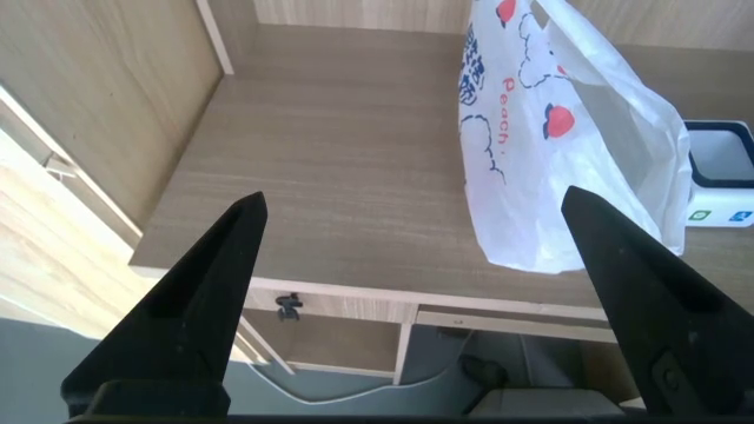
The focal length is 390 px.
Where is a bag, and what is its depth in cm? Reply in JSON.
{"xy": [554, 153], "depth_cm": 33.4}
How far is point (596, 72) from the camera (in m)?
0.429
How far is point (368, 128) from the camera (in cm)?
53.6
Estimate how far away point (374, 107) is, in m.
0.560
